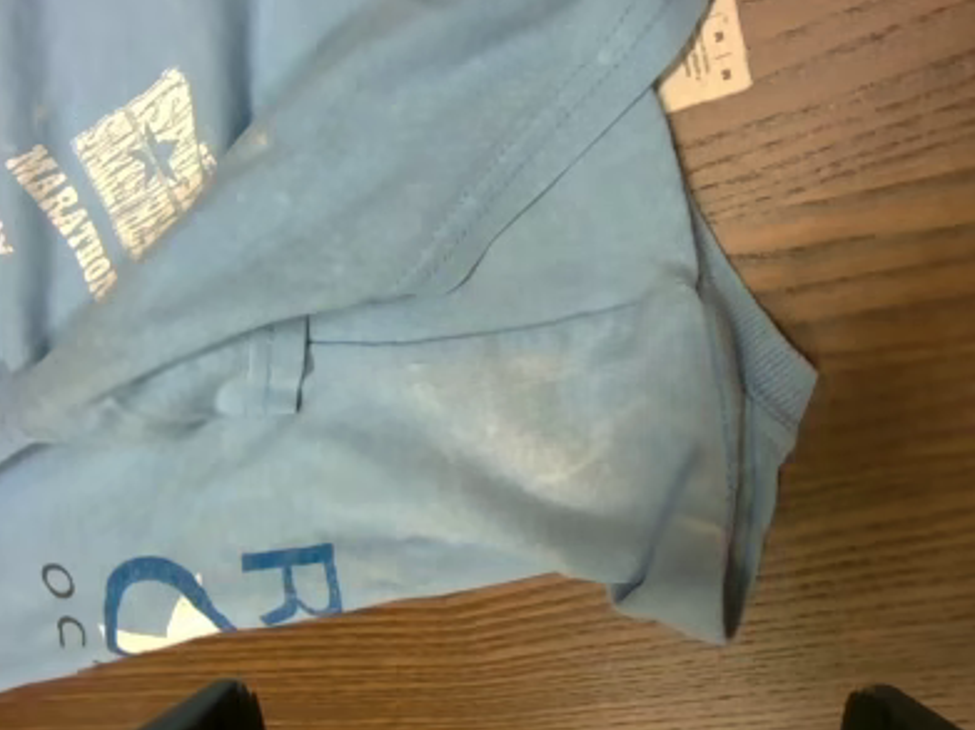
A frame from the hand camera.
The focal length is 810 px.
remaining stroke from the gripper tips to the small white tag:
14.0 centimeters.
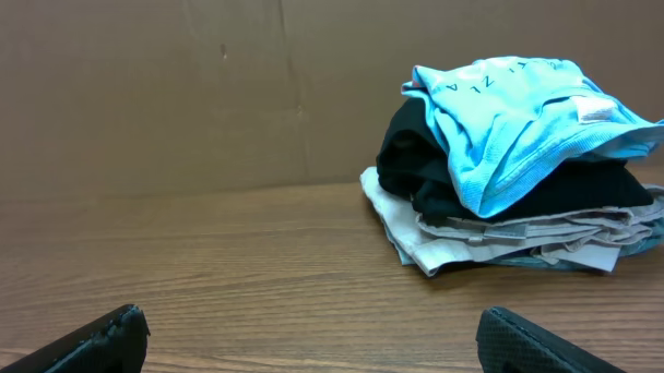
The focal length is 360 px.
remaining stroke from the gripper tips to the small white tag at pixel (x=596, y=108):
22.1 centimeters.
